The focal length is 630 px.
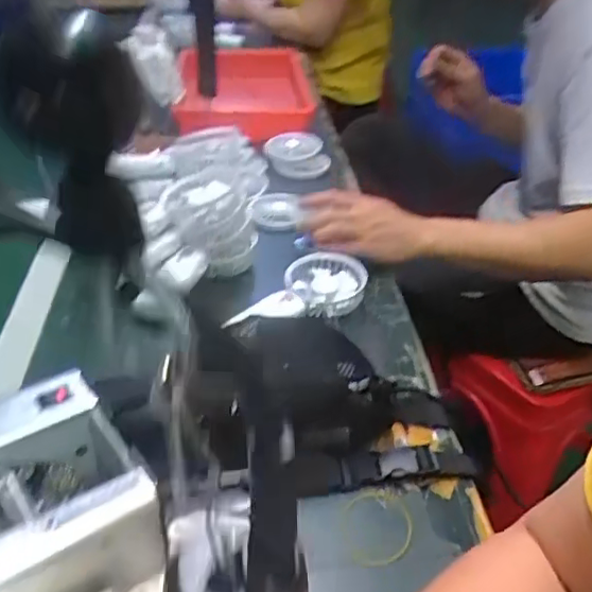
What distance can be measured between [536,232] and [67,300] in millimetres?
532

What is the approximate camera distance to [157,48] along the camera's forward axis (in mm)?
912

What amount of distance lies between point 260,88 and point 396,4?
1.876ft

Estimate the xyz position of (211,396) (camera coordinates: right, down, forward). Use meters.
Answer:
(-0.067, 0.080, 0.502)

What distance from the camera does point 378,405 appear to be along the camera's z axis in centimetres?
53.2

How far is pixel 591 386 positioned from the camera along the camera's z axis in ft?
3.00

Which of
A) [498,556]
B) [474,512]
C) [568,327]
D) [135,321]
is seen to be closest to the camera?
[498,556]

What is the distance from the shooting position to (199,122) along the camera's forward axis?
1035 millimetres

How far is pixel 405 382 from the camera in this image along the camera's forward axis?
626 mm

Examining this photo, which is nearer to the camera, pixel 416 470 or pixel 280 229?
pixel 416 470

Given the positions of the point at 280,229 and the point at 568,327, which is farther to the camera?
the point at 568,327

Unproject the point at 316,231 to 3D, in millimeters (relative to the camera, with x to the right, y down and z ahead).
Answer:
(24, -75, 742)

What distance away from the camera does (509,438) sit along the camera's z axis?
0.92 metres

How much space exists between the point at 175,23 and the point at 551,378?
1020 millimetres

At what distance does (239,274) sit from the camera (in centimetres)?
74.3

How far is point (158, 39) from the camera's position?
939 mm

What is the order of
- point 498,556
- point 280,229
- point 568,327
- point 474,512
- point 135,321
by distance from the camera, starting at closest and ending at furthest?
1. point 498,556
2. point 474,512
3. point 135,321
4. point 280,229
5. point 568,327

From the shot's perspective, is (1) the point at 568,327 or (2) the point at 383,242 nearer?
(2) the point at 383,242

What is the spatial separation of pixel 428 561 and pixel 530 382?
513mm

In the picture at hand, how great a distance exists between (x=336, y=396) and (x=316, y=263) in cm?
24.2

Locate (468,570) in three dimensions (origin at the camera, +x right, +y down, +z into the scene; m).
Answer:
(0.106, 0.169, 0.389)

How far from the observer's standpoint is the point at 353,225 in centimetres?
73.9

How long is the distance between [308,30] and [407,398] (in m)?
1.18
